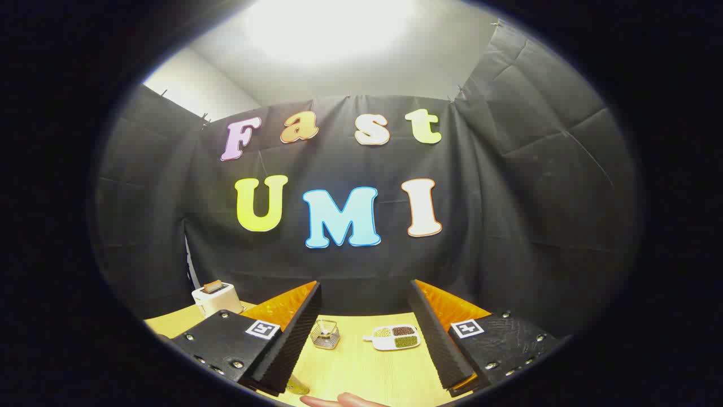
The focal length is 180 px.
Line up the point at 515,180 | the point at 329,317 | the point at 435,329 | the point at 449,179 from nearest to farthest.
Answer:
1. the point at 435,329
2. the point at 515,180
3. the point at 329,317
4. the point at 449,179

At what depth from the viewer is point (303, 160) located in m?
0.879

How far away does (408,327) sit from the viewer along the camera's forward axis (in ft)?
1.793

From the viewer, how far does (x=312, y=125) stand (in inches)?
36.39

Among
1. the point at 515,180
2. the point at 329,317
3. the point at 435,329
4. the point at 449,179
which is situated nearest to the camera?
the point at 435,329

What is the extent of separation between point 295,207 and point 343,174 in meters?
0.296

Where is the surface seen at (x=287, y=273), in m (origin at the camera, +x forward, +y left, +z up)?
(0.788, 0.376, -0.345)

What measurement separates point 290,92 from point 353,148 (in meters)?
2.294

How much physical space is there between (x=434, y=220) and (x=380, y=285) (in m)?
0.427

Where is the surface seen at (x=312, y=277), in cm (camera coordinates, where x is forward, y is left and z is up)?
(79.0, 24.7, -35.3)

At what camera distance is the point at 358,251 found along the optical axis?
0.813 metres

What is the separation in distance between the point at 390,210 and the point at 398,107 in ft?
2.426

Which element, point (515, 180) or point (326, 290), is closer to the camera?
point (515, 180)

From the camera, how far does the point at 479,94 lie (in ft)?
2.077

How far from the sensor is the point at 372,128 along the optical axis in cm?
91.8

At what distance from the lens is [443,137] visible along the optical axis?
0.904m

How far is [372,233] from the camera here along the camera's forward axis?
82.4cm

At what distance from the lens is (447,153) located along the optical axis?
87.6cm

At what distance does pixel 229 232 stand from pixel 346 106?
1071mm

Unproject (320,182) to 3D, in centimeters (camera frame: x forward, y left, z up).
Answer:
(86.0, 21.6, 15.8)

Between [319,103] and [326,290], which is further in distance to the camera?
[319,103]

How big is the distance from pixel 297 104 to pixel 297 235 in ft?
3.072

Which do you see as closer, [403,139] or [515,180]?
[515,180]
